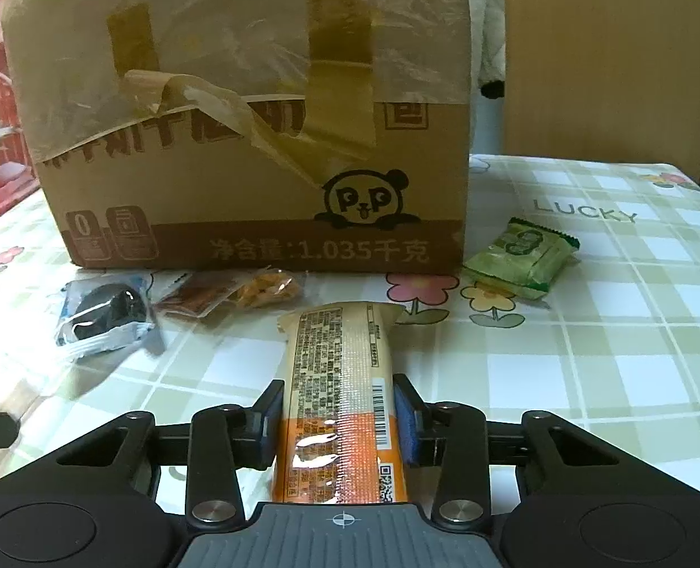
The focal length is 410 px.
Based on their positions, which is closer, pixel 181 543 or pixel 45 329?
pixel 181 543

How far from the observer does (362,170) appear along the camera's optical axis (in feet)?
0.70

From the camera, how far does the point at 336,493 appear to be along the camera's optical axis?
9.2cm

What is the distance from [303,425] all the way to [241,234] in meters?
0.16

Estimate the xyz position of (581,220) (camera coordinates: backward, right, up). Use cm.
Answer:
(-29.3, 18.2, 5.0)

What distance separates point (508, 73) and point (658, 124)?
0.24 metres

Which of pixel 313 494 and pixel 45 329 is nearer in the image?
pixel 313 494

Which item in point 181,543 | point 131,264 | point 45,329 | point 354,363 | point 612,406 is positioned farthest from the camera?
point 131,264

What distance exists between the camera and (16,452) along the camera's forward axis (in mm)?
154

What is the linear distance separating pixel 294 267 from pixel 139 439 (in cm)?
18.9

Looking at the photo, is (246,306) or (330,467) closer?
(330,467)

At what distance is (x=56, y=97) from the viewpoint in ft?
0.67

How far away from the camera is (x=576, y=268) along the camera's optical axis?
242 mm

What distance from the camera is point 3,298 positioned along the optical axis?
0.28 metres

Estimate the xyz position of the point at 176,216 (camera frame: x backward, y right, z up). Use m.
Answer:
(-0.249, -0.110, 0.043)

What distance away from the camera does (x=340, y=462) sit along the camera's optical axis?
0.10 meters

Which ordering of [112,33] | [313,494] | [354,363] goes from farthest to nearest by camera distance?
[112,33] > [354,363] > [313,494]

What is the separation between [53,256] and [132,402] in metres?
0.24

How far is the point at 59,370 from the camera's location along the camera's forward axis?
205mm

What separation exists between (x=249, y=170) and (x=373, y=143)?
9.3cm

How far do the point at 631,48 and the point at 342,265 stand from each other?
515 mm

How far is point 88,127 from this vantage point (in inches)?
8.48

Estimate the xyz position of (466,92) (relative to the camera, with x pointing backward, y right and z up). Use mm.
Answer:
(-184, 57, 93)
